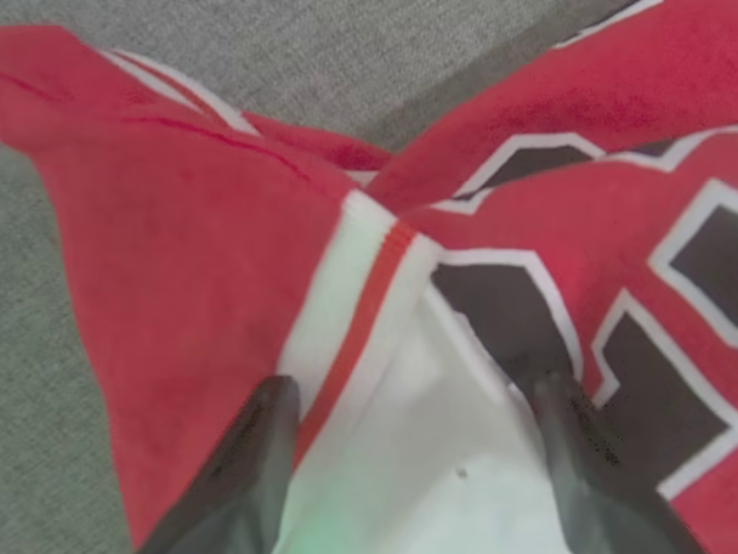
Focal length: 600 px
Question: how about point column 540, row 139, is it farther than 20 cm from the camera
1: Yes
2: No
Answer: 2

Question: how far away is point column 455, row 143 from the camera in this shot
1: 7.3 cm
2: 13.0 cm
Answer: 2

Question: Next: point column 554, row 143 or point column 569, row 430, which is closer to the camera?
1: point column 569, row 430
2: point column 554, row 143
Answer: 1

